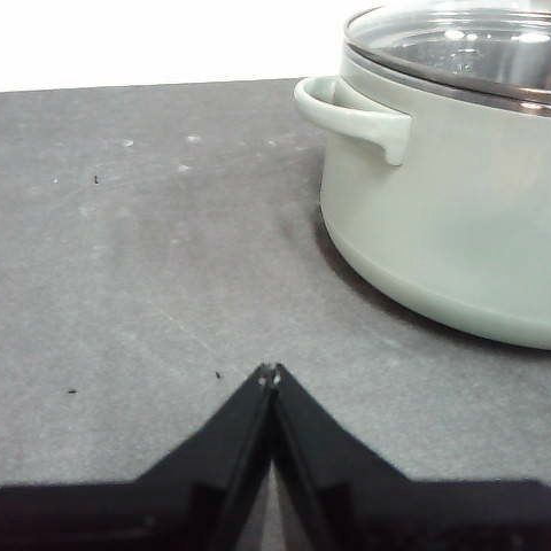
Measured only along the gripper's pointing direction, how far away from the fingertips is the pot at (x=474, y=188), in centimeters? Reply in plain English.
Moving straight along its axis, the tool tip reaches the level of the pot at (x=474, y=188) after 11.4 centimeters.

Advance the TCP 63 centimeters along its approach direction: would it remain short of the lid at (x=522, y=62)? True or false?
False

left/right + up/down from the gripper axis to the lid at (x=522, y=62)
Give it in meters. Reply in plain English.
To line the gripper up with the lid at (x=522, y=62) in its own frame, it should move 0.176 meters right and 0.083 meters up.

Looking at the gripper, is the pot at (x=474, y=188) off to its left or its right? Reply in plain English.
The lateral correction needed for the pot at (x=474, y=188) is to the right.

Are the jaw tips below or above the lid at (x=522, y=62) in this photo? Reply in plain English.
The jaw tips appear below the lid at (x=522, y=62) in the photo.

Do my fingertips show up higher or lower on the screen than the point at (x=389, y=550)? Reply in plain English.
In the photo, the fingertips appear higher than the point at (x=389, y=550).

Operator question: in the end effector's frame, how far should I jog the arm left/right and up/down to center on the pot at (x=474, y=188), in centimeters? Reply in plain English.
To center the pot at (x=474, y=188) on the tool axis, the gripper moves 9.0 centimeters right and 2.7 centimeters up.

